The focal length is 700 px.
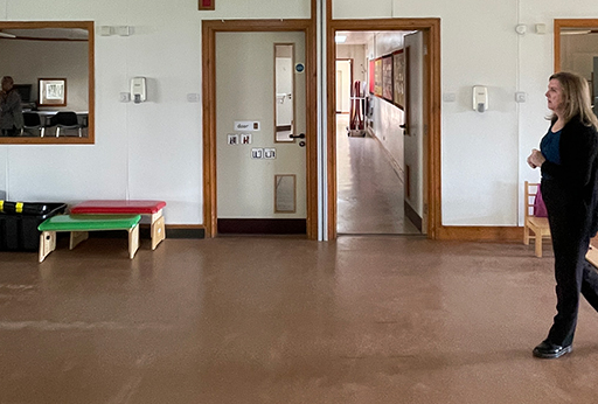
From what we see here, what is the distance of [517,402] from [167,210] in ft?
16.1

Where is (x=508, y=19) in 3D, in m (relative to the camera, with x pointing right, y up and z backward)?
(2.17, 1.89, -7.13)

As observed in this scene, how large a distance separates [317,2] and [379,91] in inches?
333

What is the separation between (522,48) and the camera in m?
7.14

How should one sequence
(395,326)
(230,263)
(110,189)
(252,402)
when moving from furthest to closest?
(110,189)
(230,263)
(395,326)
(252,402)

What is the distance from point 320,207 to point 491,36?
250 centimetres

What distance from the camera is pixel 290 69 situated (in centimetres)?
757

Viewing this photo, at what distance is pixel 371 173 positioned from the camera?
42.2ft

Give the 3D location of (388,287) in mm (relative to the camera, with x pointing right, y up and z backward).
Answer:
(688, -656, -5443)

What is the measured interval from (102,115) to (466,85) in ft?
12.7

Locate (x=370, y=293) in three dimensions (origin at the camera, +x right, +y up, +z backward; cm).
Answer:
(54, -68, -528)

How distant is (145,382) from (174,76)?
173 inches

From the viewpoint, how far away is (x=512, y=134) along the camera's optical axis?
7.23 meters

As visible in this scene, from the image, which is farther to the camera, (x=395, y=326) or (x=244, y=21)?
(x=244, y=21)

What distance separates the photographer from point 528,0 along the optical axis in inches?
280

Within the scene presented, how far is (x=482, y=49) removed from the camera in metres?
7.17

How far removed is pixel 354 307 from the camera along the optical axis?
491 cm

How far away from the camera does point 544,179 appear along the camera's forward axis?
12.2 ft

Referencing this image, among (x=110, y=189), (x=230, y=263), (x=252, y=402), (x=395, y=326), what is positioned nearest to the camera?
(x=252, y=402)

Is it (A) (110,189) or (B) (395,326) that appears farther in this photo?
(A) (110,189)

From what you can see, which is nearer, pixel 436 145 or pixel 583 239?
pixel 583 239

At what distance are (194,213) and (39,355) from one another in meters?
3.60

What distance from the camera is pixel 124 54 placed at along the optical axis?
24.3 ft
